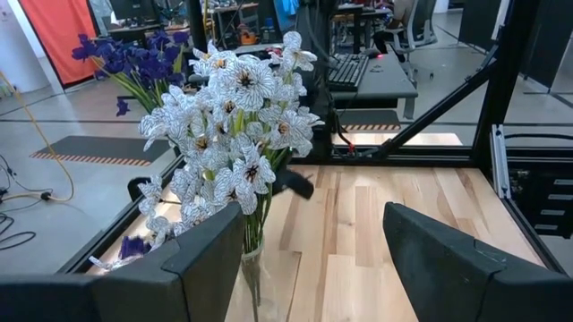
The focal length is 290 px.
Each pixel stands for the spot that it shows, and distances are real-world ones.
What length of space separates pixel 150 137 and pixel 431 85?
12.324 feet

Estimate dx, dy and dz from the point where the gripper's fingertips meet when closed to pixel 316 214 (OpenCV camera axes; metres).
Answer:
(0.043, 0.079, 0.454)

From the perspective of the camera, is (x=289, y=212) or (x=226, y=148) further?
(x=289, y=212)

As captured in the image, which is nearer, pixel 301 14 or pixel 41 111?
pixel 301 14

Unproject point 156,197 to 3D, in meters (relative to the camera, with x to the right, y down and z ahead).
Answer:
(-0.101, 0.025, 0.219)

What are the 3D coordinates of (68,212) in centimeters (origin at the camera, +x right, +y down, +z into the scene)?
(-154.2, 34.1, 201.0)

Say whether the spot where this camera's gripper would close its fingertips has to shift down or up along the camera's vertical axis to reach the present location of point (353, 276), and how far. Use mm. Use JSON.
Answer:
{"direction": "down", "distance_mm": 151}

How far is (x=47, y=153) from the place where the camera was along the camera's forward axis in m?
2.859

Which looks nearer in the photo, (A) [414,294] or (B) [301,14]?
(A) [414,294]

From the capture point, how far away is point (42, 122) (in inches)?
141.94

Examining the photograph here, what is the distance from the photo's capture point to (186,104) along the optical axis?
231 mm

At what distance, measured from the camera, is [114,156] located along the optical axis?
268.2 cm

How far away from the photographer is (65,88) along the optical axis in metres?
4.751

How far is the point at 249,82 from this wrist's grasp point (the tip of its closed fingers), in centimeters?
10.1

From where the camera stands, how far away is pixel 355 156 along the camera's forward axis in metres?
0.697

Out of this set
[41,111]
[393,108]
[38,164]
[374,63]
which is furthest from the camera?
[41,111]

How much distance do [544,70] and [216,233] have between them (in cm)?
440.0

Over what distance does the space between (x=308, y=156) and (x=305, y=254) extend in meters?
0.293

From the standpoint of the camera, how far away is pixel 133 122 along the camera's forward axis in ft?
11.130

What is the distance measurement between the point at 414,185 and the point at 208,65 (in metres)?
0.540

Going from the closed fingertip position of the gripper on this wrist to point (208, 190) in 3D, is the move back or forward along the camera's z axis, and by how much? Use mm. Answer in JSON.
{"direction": "forward", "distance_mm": 109}

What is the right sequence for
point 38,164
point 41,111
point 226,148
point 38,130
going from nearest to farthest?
1. point 226,148
2. point 38,164
3. point 38,130
4. point 41,111

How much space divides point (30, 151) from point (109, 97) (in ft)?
5.363

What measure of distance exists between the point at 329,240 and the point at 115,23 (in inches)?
163.08

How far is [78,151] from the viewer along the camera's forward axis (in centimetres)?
282.2

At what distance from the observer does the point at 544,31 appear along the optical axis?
3.184m

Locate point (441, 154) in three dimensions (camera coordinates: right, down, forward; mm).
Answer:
(366, -23, 691)
